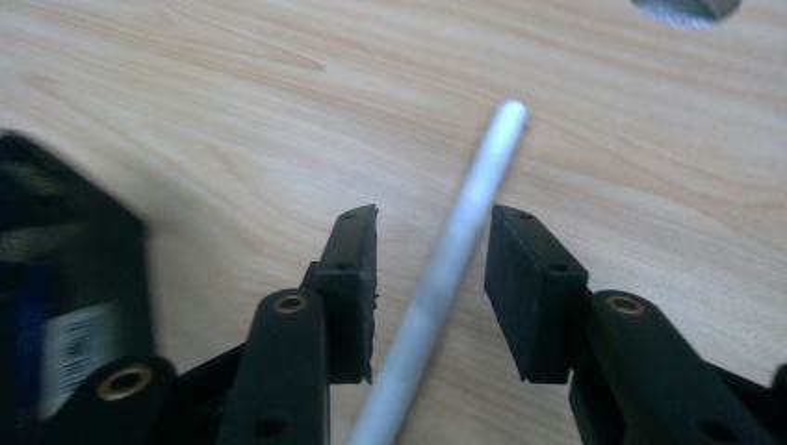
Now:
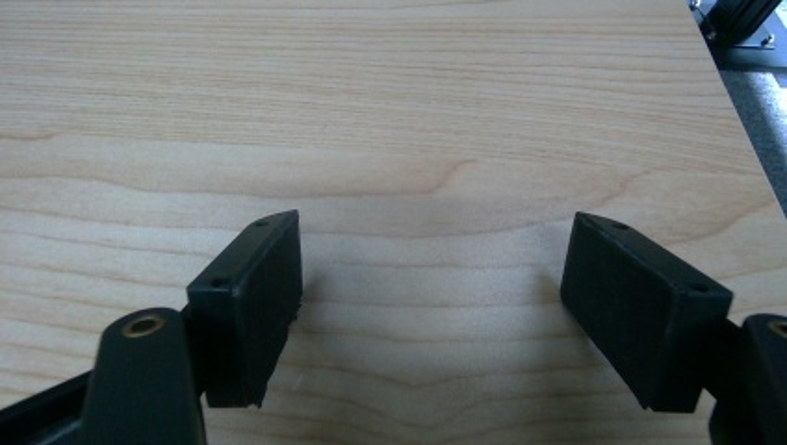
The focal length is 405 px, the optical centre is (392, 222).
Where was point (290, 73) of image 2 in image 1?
out of view
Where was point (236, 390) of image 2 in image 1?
on the gripper
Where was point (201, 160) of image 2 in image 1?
out of view
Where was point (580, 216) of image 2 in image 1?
on the gripper
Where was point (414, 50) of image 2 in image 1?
out of view
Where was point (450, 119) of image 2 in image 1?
out of view
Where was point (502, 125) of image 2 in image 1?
out of view
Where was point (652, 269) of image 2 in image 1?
on the gripper
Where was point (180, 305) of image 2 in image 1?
on the gripper
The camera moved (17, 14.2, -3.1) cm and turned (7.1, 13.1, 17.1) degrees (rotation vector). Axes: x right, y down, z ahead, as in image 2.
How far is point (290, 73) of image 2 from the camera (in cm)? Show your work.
Match in image 1: out of view, so can't triangulate
Estimated depth ≈ 14.5 cm
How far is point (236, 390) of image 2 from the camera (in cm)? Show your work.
Match in image 1: it moves with the camera, so can't triangulate
Estimated depth ≈ 6.6 cm
